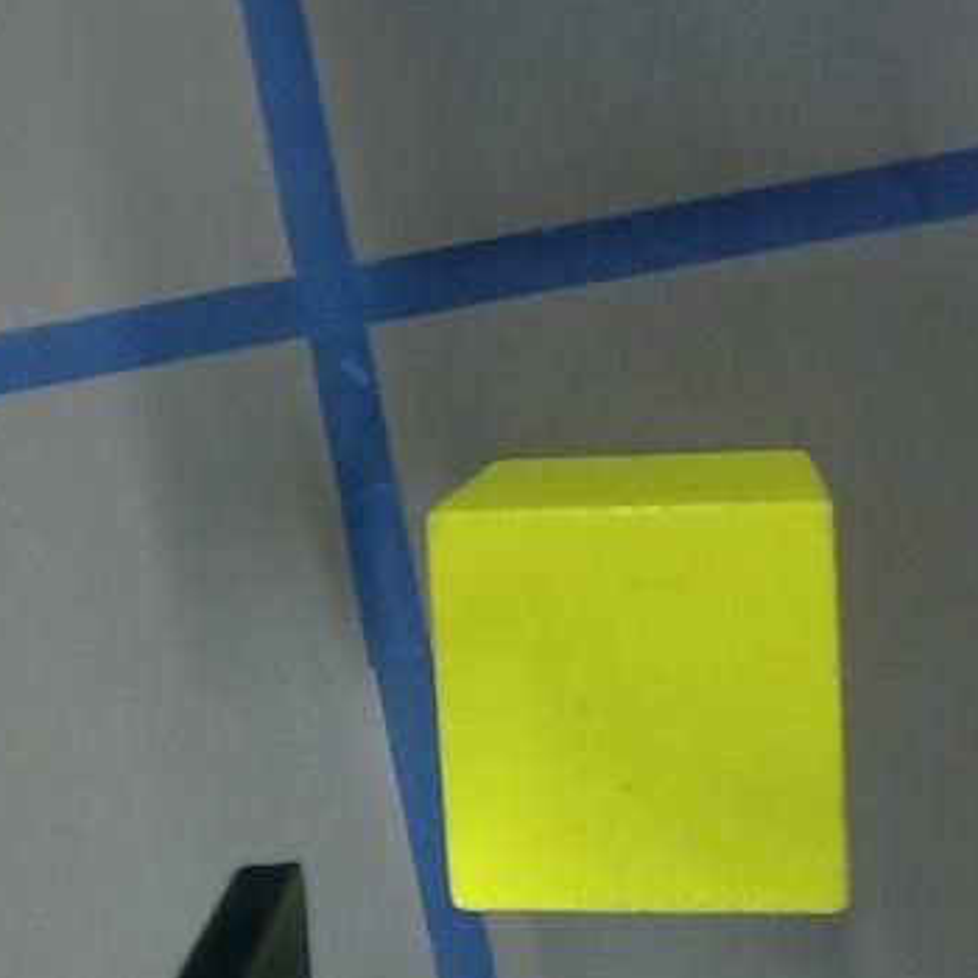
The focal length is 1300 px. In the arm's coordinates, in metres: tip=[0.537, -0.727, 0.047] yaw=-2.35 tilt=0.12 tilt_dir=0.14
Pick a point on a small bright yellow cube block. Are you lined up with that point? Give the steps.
Small bright yellow cube block: pixel (632, 610)
Where the gripper would land: (694, 886)
Gap right in the image ≈ -0.008 m
Gap up in the image ≈ 0.035 m
Image right, in the arm's axes = (cos(yaw), sin(yaw)) = (cos(-2.35), sin(-2.35)) = (-0.703, -0.711)
Image up, in the arm's axes = (-sin(yaw), cos(yaw)) = (0.711, -0.703)
Move = gap right · image right + gap up · image up = -0.008 · (-0.703, -0.711) + 0.035 · (0.711, -0.703) = (0.031, -0.019) m
New position = tip + move = (0.537, -0.727) + (0.031, -0.019) = (0.568, -0.746) m
Length of the move = √(0.031² + (-0.019)²) = 0.036 m
Lined up (within 0.02 m)? 0.036 ≥ 0.02, so no
